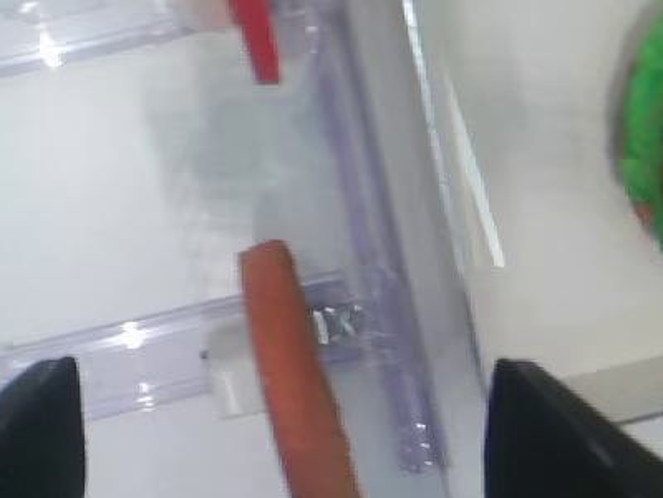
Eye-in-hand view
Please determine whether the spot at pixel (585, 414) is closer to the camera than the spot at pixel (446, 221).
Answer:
Yes.
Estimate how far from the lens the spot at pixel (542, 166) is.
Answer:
29.9 centimeters.
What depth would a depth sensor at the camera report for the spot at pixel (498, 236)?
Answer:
30.4 centimeters.
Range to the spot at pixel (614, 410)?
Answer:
31.3 centimeters.
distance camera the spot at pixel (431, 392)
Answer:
31.7 centimeters.
